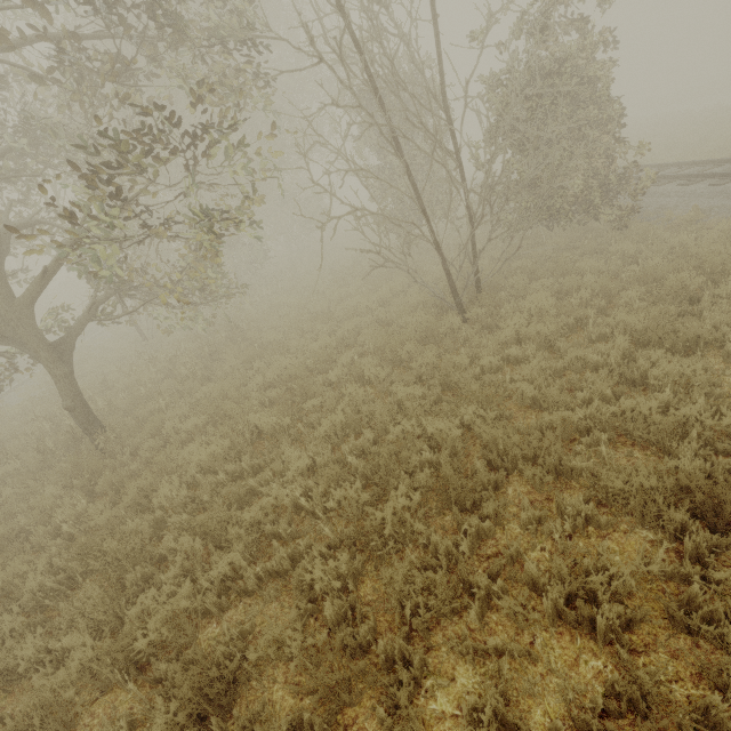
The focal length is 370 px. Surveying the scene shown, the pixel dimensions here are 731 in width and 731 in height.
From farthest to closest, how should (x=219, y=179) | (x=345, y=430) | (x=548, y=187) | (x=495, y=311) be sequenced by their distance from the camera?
(x=219, y=179) → (x=495, y=311) → (x=548, y=187) → (x=345, y=430)

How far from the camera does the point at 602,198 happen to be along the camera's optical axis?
9.68 metres

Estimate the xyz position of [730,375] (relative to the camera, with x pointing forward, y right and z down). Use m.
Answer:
(4.97, 4.96, 0.13)

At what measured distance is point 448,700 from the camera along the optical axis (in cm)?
295

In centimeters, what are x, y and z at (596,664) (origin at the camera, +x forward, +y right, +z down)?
(288, 182, 235)

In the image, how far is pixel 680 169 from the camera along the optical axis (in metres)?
12.8

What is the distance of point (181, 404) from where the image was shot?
8.06 meters

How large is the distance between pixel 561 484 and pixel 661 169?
15.4 m

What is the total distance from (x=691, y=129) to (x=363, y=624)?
30632 mm

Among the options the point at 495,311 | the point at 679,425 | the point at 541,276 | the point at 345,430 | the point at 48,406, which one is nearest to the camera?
the point at 679,425

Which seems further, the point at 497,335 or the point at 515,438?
the point at 497,335

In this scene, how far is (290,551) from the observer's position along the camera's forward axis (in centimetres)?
432

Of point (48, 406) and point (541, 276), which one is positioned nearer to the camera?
point (541, 276)

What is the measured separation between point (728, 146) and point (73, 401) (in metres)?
24.6

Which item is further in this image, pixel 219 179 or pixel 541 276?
pixel 219 179

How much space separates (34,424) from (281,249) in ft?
70.4

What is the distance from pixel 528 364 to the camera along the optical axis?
5.66 metres

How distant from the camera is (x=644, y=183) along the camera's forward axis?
31.4 ft

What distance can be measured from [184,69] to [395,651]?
8431 millimetres

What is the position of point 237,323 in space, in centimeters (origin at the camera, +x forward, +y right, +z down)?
(1309, -460, -149)

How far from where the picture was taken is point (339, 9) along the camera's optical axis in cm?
536

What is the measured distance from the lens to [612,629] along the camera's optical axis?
2.94 metres
